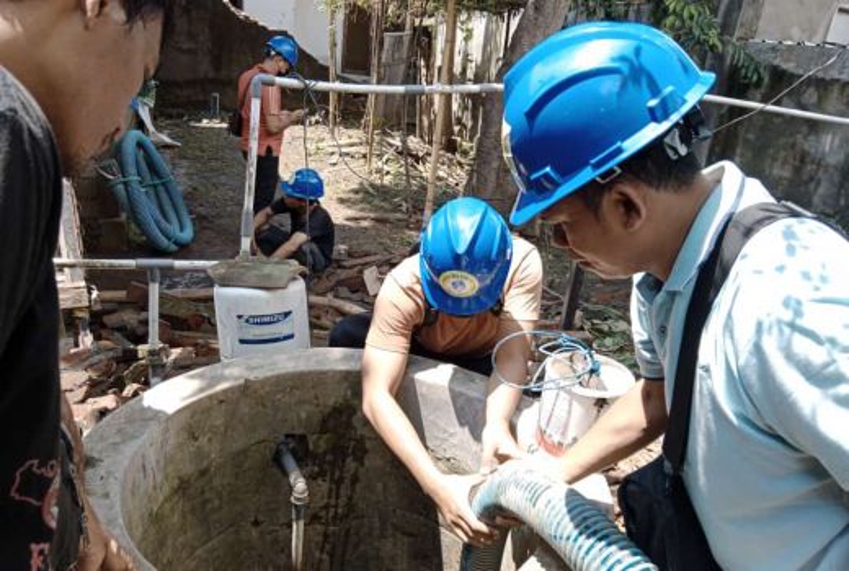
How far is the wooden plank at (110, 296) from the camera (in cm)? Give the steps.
Edges: (96, 296), (127, 296)
Real size ≈ 22.9 cm
Size in pixels = 127 - 96 = 31 px
Focal length ≈ 710 px
Depth = focal length * real size / size in pixels = 710 * 22.9 / 31 = 524.5 cm
